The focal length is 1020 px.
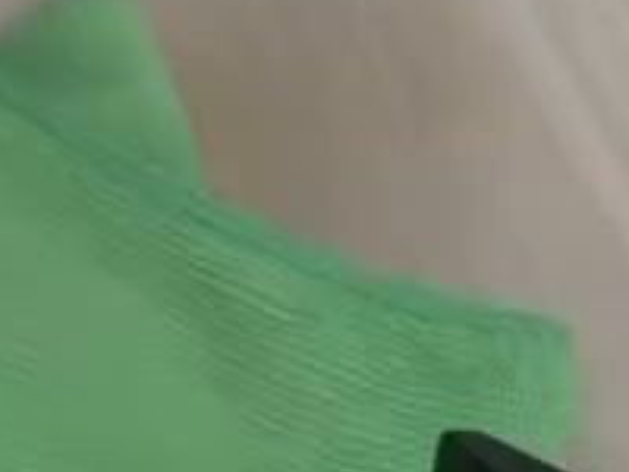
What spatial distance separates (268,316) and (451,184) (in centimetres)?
4.1

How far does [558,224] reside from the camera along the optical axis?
0.620 ft

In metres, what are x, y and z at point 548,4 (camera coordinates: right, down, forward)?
(0.041, -0.042, 0.202)

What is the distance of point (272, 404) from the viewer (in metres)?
0.186

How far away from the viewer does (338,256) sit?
195 millimetres

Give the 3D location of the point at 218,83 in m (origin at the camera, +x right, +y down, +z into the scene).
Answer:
(-0.020, -0.031, 0.211)

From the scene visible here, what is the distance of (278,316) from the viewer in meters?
0.189

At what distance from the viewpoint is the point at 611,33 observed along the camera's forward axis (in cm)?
19.8

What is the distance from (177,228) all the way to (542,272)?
6.6 cm

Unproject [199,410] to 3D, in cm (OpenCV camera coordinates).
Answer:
(-2.2, 3.2, 18.8)

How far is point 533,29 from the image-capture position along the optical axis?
201 millimetres

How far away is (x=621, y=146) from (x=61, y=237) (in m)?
0.102

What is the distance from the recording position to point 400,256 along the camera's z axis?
0.631ft

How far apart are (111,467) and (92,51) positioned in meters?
0.089

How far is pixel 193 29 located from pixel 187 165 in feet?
0.101

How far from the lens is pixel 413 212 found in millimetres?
195

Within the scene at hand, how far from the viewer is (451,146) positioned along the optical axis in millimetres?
197
